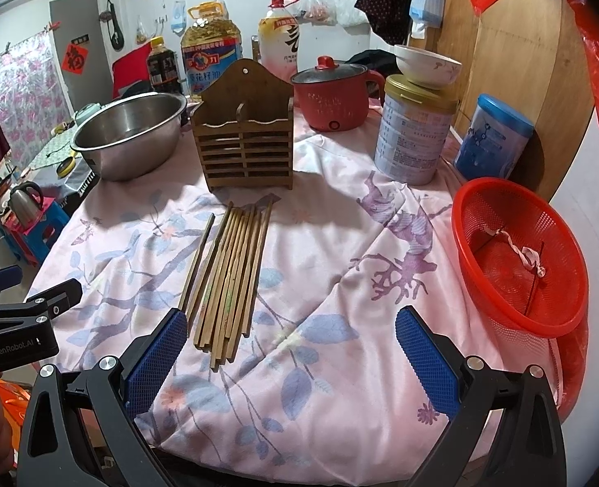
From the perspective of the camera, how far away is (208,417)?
0.19m

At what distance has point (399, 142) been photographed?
374 millimetres

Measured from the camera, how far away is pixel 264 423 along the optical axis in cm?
18.7

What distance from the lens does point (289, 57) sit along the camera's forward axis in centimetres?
50.3

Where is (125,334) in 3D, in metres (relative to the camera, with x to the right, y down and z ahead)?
(-0.207, 0.111, 0.237)

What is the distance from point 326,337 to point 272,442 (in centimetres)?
12.2

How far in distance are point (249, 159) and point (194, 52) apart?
16.98 inches

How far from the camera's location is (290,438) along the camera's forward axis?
17.8 cm

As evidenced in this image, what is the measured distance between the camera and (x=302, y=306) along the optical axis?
0.897ft

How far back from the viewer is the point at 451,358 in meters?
0.07

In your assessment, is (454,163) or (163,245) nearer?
(163,245)

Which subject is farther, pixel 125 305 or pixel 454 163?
pixel 454 163

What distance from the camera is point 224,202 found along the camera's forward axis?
14.90 inches

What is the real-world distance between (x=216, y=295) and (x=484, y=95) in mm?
568

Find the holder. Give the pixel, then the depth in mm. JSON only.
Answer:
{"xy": [247, 140], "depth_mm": 330}

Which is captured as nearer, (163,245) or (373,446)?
(373,446)

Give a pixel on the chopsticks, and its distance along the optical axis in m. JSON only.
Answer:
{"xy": [230, 275], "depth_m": 0.296}

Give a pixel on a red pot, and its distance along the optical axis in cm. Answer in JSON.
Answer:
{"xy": [333, 99], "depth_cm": 44.1}

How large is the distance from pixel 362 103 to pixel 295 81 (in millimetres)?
151

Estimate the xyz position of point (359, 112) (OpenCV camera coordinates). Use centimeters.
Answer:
(13.1, -28.0, 48.0)
